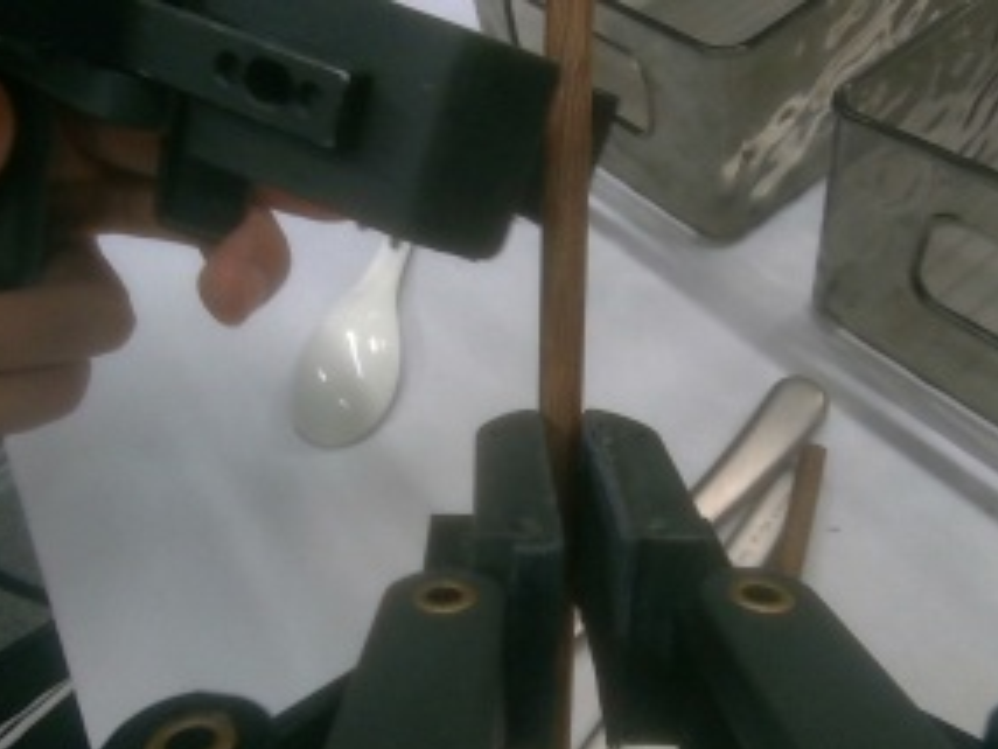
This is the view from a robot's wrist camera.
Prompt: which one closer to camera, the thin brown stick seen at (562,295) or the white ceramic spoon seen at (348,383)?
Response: the thin brown stick

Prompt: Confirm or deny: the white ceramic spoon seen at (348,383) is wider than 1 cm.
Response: yes

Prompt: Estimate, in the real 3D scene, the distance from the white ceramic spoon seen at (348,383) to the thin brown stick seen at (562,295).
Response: approximately 191 mm

